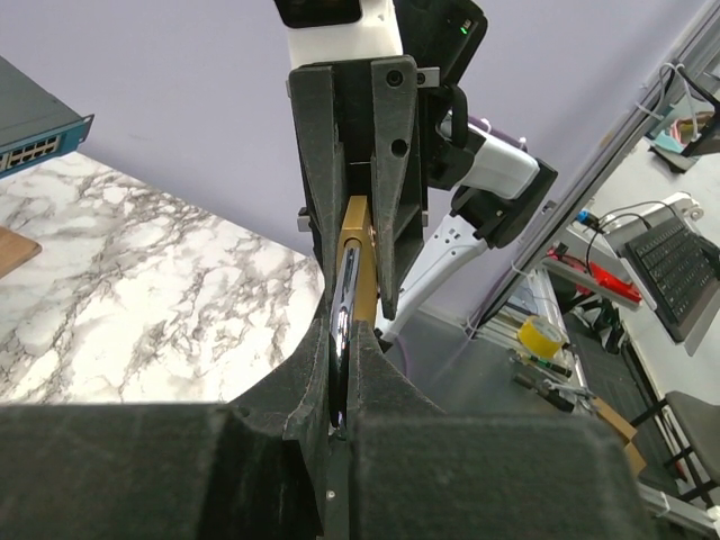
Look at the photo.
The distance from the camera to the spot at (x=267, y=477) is 4.4 centimetres.
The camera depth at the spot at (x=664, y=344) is 261.4 centimetres.
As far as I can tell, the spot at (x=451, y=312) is 95.4 centimetres from the camera.
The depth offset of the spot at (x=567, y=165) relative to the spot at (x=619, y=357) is -204.2 centimetres.
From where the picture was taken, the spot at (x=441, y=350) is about 87.2 centimetres away.
